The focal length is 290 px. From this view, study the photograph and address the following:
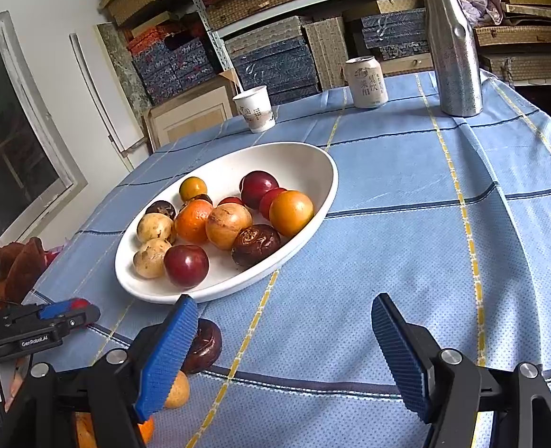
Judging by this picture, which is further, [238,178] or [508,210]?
[238,178]

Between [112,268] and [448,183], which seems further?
[112,268]

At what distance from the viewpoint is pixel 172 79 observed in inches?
59.57

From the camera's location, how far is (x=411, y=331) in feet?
0.27

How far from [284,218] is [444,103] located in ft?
1.08

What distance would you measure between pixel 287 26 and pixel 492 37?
0.94 meters

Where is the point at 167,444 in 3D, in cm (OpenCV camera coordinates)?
(-7.2, 14.4, 14.1)

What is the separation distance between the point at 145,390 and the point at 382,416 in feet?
0.40

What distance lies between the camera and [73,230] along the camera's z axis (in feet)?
3.95

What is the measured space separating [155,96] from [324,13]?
3.667ft

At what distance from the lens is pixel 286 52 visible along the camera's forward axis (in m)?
1.24

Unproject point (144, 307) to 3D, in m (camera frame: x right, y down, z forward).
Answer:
(-0.133, 0.085, 0.267)

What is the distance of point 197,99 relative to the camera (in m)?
1.40

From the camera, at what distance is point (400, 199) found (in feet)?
0.84

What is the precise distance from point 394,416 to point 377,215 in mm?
174

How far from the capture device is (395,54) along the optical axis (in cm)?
105.6

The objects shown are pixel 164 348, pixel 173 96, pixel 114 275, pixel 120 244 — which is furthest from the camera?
pixel 173 96

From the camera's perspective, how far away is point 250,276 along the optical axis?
0.20 metres

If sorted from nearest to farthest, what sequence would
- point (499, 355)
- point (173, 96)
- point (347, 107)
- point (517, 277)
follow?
point (499, 355), point (517, 277), point (347, 107), point (173, 96)

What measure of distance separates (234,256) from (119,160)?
156.2cm

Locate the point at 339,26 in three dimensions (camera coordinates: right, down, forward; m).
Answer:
(0.288, -0.910, 1.102)

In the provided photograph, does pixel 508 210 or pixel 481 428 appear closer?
pixel 481 428

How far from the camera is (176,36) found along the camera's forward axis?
4.717 feet
